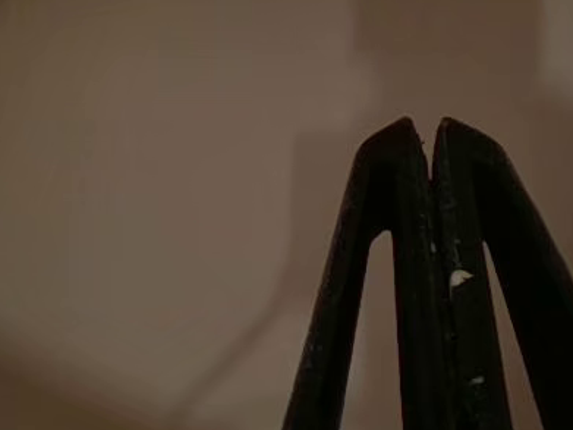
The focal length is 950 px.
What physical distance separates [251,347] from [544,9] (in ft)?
0.565

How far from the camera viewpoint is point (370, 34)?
356mm

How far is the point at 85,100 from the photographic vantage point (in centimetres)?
41.5

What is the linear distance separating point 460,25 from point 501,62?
21 millimetres

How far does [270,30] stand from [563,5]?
0.376ft

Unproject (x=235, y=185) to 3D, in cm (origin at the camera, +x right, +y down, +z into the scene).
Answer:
(-2.0, -1.2, 38.2)

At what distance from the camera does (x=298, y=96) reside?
1.211 feet

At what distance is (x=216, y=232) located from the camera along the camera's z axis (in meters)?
0.386

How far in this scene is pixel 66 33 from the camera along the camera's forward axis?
419 millimetres

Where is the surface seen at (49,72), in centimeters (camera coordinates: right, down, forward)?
(-10.4, -6.3, 42.3)

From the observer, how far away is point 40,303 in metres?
0.428

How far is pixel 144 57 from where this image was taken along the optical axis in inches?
15.75

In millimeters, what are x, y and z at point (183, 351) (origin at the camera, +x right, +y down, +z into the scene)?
(-41, 56, 395)

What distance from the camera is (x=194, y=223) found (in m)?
0.391

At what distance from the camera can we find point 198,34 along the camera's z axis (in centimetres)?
38.8
